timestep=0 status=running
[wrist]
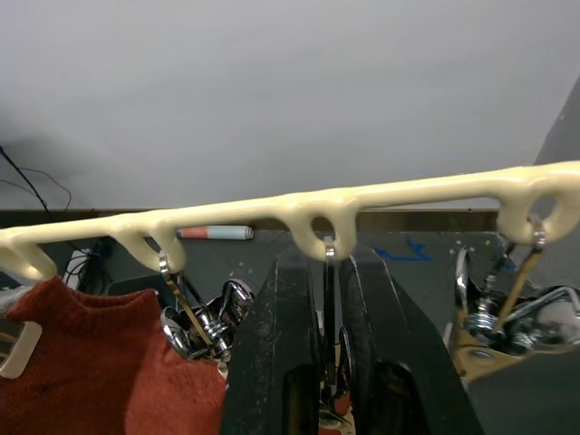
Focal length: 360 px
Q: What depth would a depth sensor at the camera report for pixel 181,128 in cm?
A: 86.6 cm
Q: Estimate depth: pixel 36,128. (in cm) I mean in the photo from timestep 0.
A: 90.4 cm
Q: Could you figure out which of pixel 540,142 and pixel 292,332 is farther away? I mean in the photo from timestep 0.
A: Pixel 540,142
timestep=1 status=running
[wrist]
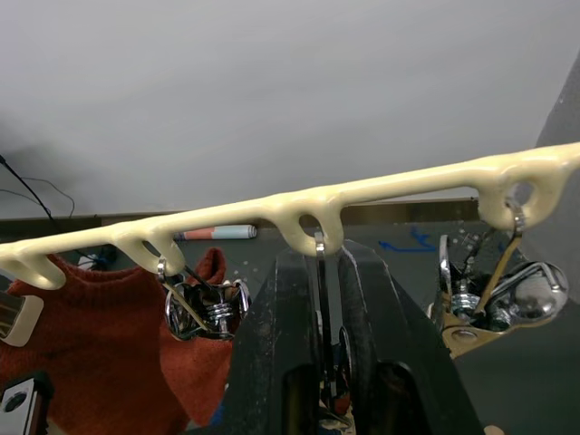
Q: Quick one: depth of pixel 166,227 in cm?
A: 8.4 cm
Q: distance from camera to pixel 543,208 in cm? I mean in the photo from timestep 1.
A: 7.5 cm
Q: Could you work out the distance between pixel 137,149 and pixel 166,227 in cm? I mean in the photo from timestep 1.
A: 93.3 cm
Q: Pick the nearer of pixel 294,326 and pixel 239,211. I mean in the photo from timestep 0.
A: Pixel 294,326
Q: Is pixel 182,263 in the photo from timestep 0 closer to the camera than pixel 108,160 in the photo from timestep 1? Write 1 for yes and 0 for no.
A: 1
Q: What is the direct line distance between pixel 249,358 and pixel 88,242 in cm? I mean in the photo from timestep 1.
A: 5.8 cm
